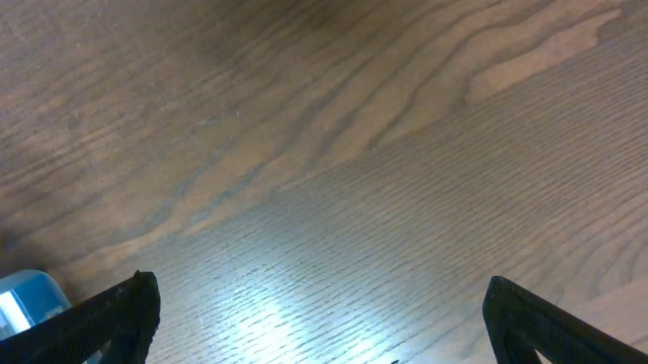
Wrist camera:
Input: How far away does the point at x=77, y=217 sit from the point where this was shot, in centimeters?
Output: Close to 22.4 cm.
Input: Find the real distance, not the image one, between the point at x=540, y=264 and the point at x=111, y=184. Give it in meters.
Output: Approximately 0.317 m.
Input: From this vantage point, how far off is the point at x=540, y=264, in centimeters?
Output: That's 24.8 cm.
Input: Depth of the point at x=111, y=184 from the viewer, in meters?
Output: About 0.223 m from the camera.
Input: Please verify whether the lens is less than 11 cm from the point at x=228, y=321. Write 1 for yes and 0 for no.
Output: 0
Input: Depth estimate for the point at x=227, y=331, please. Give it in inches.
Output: Around 9.4 in.
